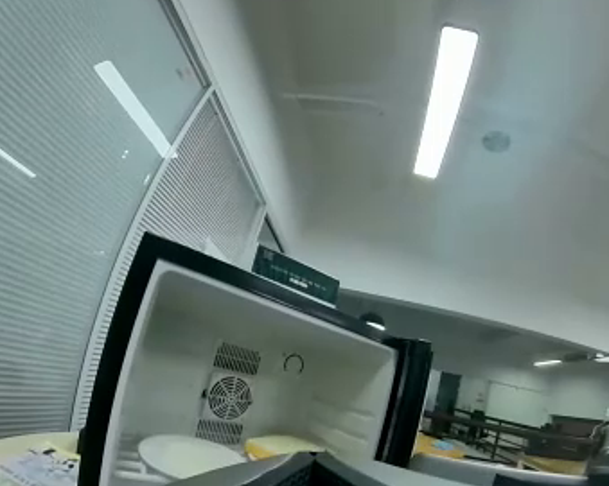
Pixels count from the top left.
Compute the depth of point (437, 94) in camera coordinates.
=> 5.3 ft
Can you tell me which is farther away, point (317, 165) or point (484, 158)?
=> point (317, 165)
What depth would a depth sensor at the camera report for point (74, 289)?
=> 2.6 ft
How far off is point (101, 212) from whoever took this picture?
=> 3.0 ft
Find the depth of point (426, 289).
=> 8.8 ft
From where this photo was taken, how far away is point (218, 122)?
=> 5.3 ft
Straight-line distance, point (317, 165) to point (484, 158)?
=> 5.4 ft
